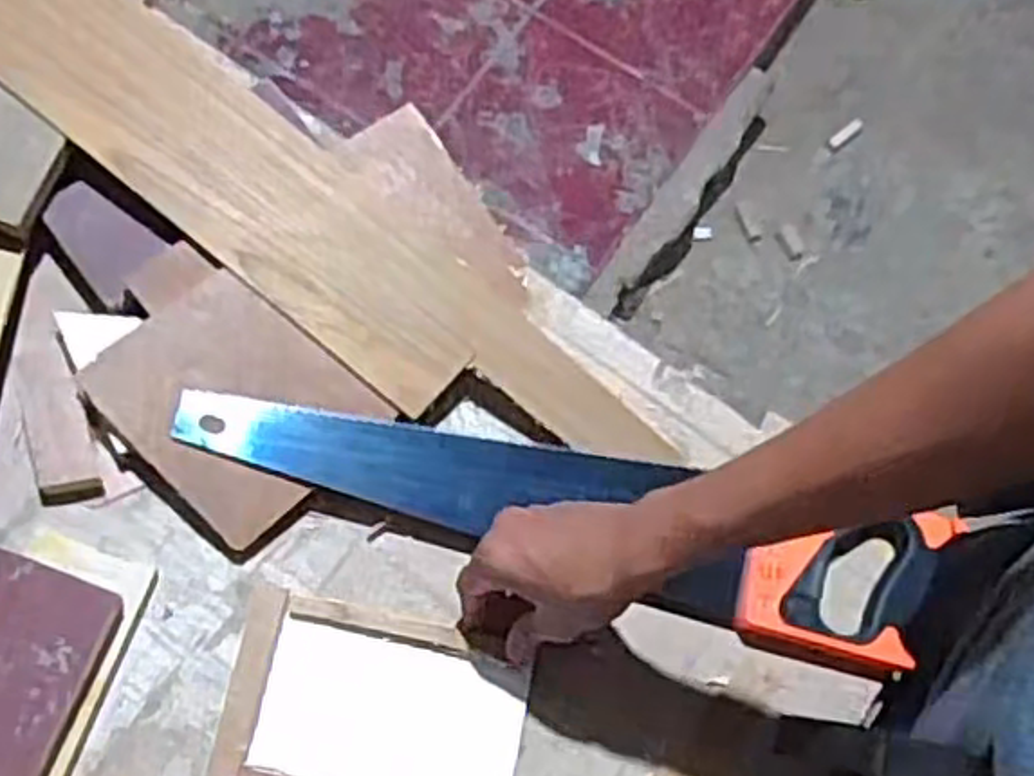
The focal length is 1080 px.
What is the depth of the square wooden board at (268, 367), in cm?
70.4
